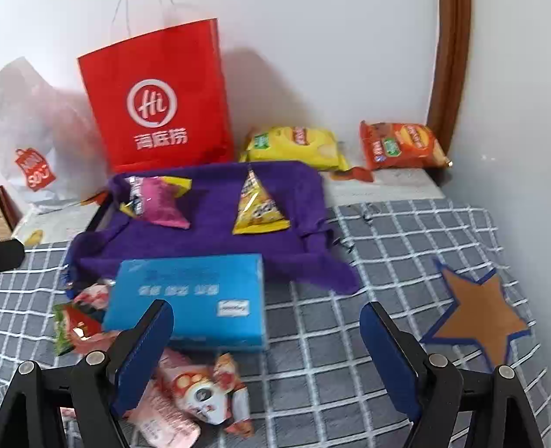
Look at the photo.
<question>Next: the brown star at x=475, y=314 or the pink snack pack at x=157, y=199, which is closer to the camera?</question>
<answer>the brown star</answer>
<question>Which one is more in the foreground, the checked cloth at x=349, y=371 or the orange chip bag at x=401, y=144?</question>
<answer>the checked cloth</answer>
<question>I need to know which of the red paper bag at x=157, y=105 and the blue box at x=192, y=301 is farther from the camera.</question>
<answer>the red paper bag</answer>
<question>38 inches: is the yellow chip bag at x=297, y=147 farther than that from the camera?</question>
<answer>nope</answer>
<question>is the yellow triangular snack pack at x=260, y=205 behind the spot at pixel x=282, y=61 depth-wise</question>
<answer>nope</answer>
